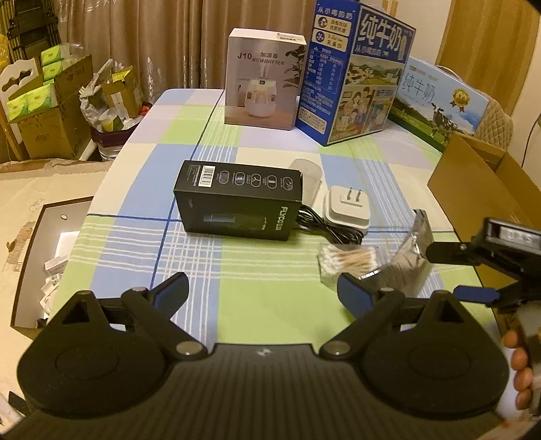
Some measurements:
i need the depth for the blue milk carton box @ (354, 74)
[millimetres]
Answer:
approximately 366mm
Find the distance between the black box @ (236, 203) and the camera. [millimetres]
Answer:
approximately 247mm
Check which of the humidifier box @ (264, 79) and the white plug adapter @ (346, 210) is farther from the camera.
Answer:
the humidifier box
